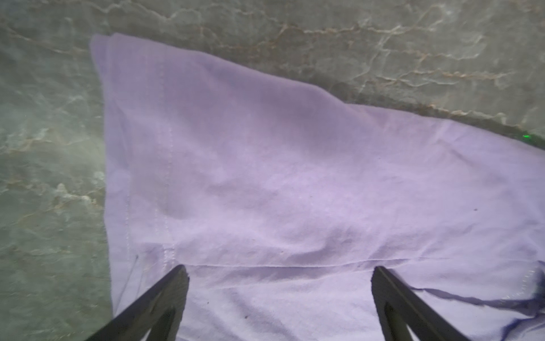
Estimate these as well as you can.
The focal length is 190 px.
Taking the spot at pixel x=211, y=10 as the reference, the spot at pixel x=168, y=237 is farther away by 43mm.
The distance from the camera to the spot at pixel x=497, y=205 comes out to 155mm.
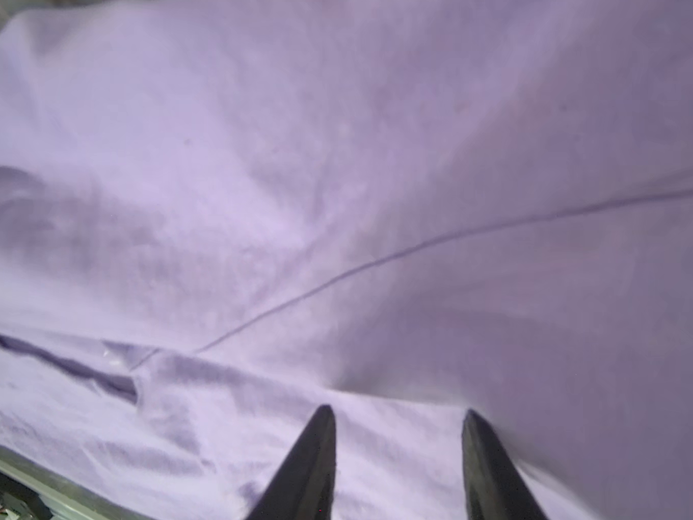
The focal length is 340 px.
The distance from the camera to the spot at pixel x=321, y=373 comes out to 109mm.
